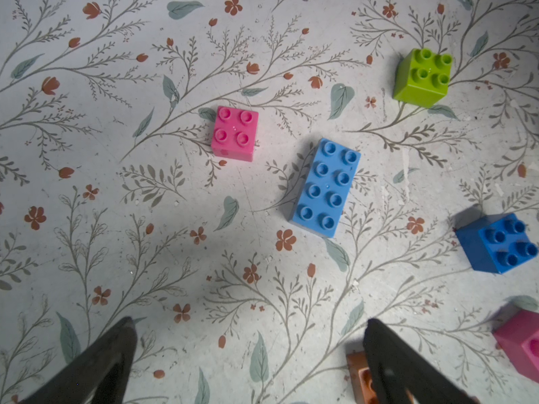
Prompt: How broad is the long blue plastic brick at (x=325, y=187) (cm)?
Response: 3.1

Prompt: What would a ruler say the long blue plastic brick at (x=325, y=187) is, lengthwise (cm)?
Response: 6.4

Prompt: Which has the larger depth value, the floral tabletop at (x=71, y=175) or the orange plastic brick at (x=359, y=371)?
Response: floral tabletop

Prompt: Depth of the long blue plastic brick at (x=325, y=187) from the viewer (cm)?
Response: 16.4

